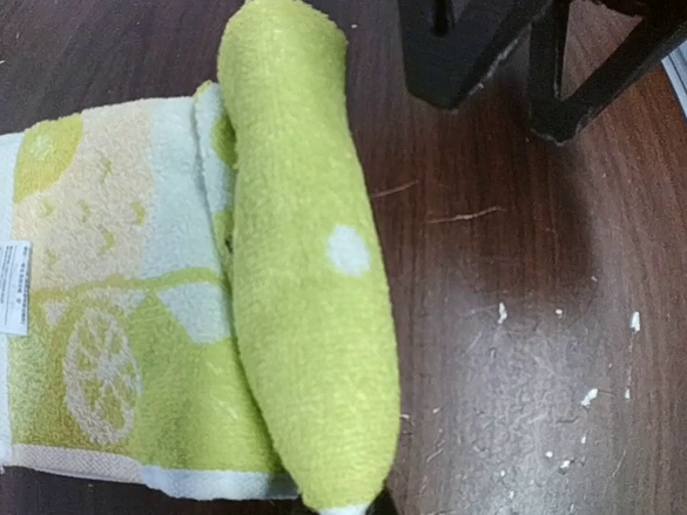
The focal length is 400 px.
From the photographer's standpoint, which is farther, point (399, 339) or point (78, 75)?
point (78, 75)

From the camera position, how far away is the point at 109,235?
0.100 metres

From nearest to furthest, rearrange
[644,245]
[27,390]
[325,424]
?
[325,424], [27,390], [644,245]

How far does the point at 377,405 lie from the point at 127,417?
67mm

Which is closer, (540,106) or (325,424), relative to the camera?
(325,424)

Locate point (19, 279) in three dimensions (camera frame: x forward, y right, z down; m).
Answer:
(0.097, -0.104, 0.006)

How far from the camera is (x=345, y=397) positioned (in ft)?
0.218

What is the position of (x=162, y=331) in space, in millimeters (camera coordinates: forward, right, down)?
(90, -45, 18)

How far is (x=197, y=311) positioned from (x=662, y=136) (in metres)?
0.199

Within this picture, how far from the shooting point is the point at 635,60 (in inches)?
3.58

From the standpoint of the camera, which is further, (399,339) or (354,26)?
(354,26)

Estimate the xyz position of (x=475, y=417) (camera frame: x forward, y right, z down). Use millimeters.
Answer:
(103, 38, 45)

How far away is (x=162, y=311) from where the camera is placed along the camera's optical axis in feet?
0.301

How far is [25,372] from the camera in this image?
0.090 meters

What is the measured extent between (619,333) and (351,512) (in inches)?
4.16

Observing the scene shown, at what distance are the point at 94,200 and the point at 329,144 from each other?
0.076 metres

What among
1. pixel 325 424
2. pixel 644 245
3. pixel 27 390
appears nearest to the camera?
pixel 325 424

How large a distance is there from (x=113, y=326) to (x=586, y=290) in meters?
0.145

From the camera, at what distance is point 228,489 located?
0.251 ft

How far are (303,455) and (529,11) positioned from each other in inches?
3.59

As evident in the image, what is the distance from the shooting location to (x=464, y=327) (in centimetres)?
11.1

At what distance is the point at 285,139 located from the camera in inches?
3.10

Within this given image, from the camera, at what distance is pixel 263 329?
0.072 metres
